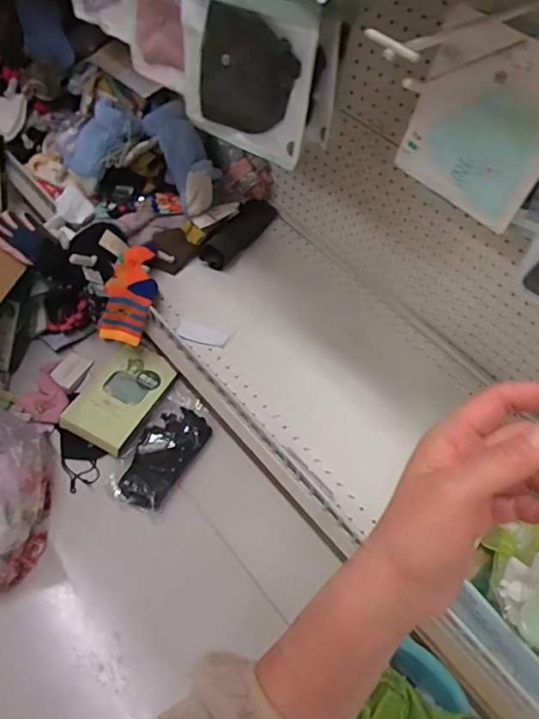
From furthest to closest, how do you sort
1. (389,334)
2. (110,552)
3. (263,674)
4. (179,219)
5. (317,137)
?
1. (179,219)
2. (389,334)
3. (110,552)
4. (317,137)
5. (263,674)

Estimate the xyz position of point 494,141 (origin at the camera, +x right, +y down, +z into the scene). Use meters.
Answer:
(0.220, -0.213, 0.525)

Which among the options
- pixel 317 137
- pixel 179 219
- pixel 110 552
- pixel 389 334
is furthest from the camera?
pixel 179 219

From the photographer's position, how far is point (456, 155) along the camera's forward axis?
55.5 centimetres

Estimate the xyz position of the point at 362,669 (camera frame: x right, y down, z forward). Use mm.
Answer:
(48, 159, 276)

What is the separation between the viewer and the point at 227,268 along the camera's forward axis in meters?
1.030

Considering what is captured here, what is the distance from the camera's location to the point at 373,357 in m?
0.962

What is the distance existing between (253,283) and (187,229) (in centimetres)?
17.0

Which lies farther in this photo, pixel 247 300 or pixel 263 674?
pixel 247 300

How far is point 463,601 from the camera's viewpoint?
64.4 cm

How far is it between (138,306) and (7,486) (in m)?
0.361

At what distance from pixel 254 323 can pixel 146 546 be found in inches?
16.68

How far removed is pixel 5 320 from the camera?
3.143ft

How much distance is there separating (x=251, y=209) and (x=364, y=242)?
24.3 cm

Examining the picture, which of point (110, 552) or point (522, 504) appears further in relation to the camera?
point (110, 552)

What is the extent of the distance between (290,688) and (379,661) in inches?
1.92

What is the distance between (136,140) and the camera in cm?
103.2

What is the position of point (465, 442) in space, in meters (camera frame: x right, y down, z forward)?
(0.103, 0.044, 0.284)

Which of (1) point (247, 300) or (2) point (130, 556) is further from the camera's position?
(1) point (247, 300)

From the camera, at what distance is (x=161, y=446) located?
0.939 m

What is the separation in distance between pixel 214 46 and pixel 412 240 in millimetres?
496

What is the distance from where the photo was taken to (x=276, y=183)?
113.4 centimetres

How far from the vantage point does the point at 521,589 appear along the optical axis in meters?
0.624
